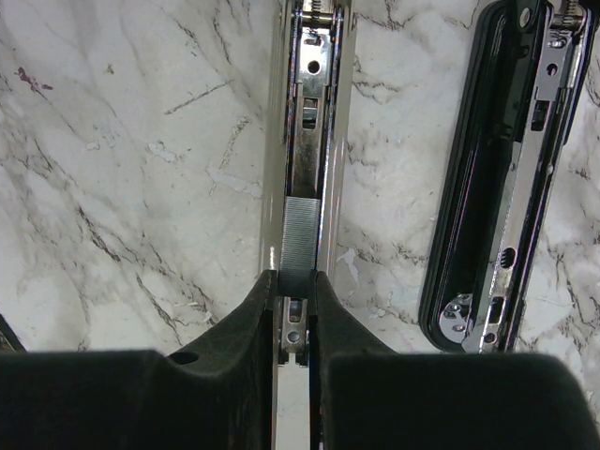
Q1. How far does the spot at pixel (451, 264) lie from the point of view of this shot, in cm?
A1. 18 cm

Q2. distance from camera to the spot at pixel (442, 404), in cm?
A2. 3 cm

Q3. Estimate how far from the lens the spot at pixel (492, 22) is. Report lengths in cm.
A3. 15 cm

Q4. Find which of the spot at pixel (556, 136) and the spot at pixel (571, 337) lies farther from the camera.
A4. the spot at pixel (571, 337)

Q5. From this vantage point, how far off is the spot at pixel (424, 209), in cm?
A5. 18 cm

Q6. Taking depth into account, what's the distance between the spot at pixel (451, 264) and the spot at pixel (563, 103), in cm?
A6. 8 cm

